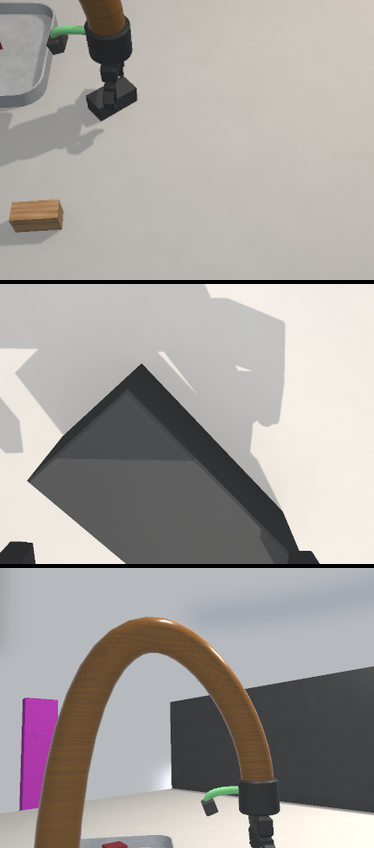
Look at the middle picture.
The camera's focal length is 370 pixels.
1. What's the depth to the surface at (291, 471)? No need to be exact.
Roughly 0.15 m
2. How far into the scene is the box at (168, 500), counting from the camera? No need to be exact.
Roughly 0.12 m
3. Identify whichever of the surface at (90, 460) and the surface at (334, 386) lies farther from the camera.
The surface at (334, 386)
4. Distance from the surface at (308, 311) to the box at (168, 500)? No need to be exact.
Roughly 0.08 m
